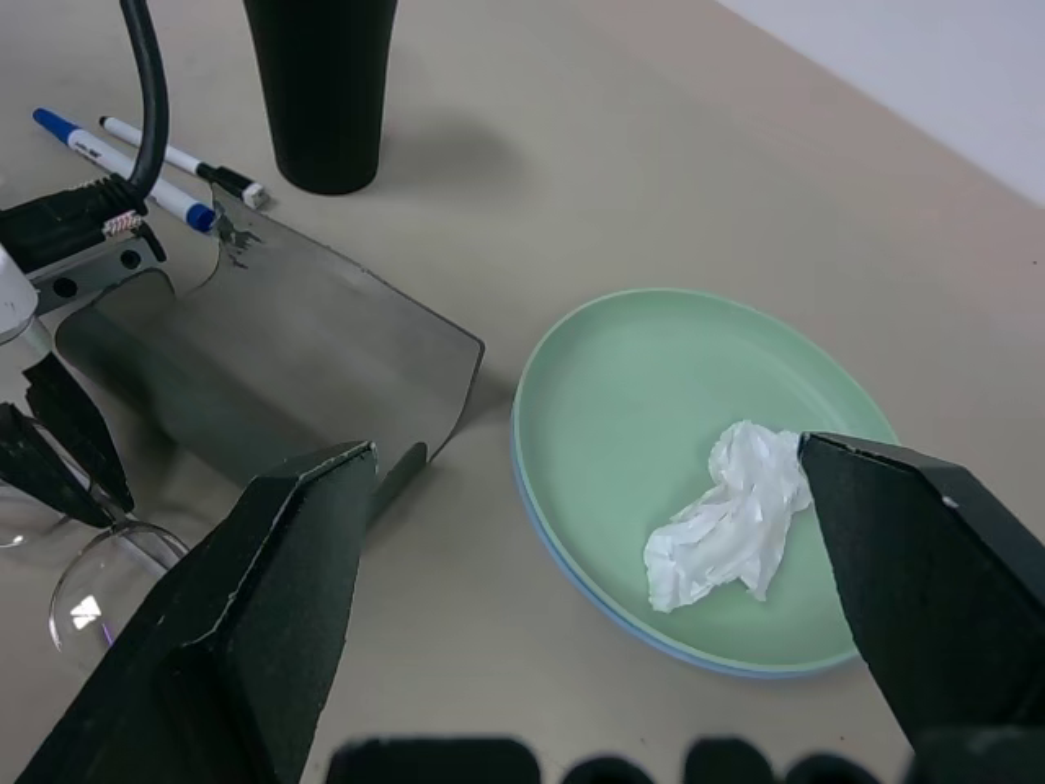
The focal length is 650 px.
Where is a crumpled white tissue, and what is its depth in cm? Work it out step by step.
Location: (727, 523)
Endpoints: (691, 504), (785, 550)
Apparent size = √((785 − 691)² + (550 − 504)²) = 105 px
Real size ≈ 4.4 cm
Distance from the camera = focal length × real size / apparent size = 650 × 4.4 / 105 = 27.2 cm
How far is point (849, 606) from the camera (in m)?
0.088
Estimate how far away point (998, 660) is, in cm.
6.3
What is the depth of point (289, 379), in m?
0.289
